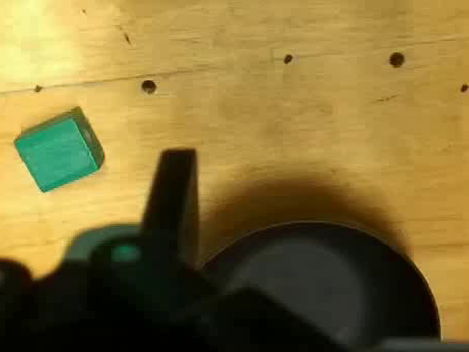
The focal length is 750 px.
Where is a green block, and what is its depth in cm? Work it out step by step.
Location: (59, 150)
Edges: (27, 167), (94, 134)
Apparent span = sqrt((94 - 27)^2 + (167 - 134)^2) = 75 px
Actual span ≈ 4.7 cm
Depth = focal length * actual span / apparent span = 750 * 4.7 / 75 = 47.0 cm
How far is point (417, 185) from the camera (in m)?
0.507
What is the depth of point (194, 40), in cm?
47.5
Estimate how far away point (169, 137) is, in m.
0.489
